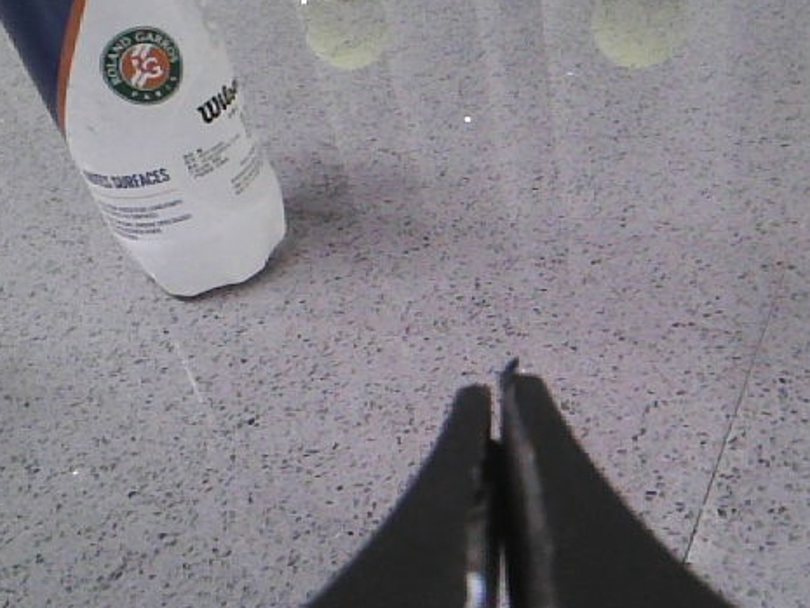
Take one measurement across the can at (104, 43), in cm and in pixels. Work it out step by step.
Physical size ≈ 6.4 cm
Opposite edges: (31, 75), (197, 4)
Apparent size = sqrt((197 - 31)^2 + (75 - 4)^2) = 181 px
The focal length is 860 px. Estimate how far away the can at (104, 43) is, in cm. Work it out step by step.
Depth = focal length * physical size / apparent size = 860 * 6.4 / 181 = 30.4 cm
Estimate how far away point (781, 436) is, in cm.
29.0
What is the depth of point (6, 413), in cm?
34.5
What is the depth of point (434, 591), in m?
0.068
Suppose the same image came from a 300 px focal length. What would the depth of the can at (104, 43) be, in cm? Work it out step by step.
Depth = focal length * physical size / apparent size = 300 * 6.4 / 181 = 10.6 cm
